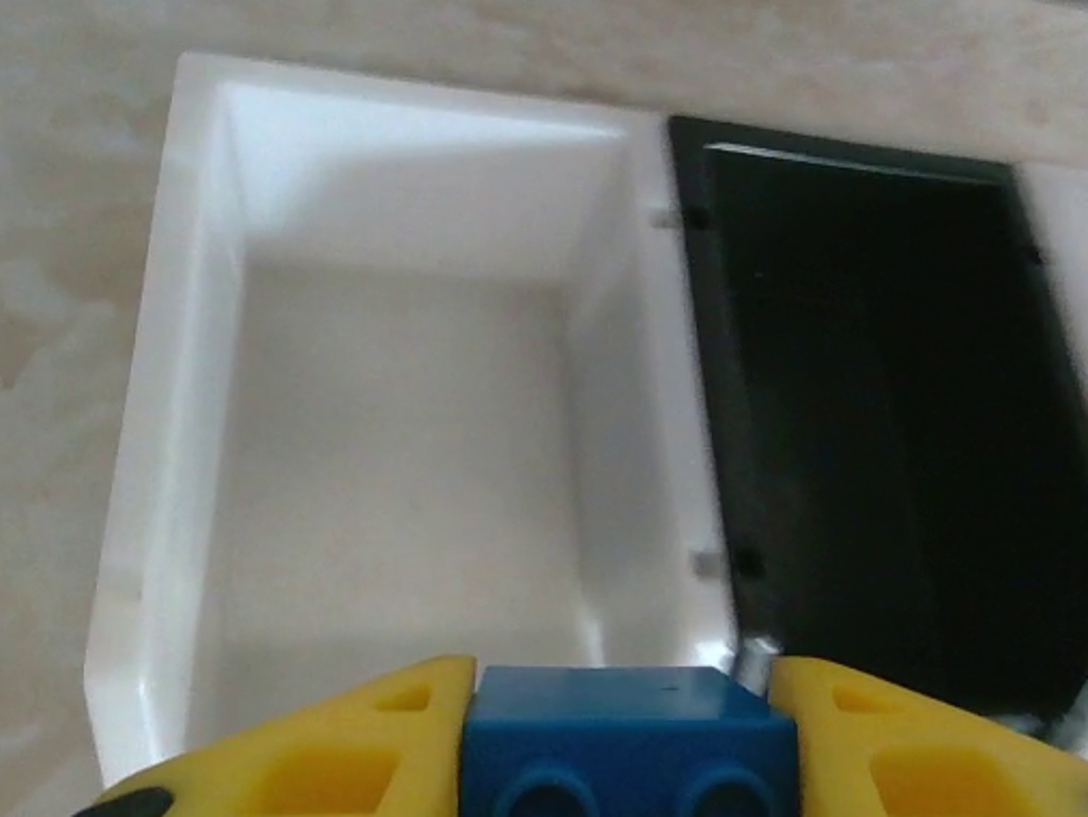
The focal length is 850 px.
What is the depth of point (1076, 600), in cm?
22.8
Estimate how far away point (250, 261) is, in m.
0.261
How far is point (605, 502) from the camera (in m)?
0.237
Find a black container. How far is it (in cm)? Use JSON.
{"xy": [893, 431], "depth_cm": 30.5}
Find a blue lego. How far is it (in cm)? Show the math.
Location: (631, 775)
Endpoints: (461, 785), (798, 785)
Apparent size = 798 − 461 = 337 px
True size ≈ 2.9 cm
Depth = focal length × true size ÷ apparent size = 850 × 2.9 ÷ 337 = 7.3 cm
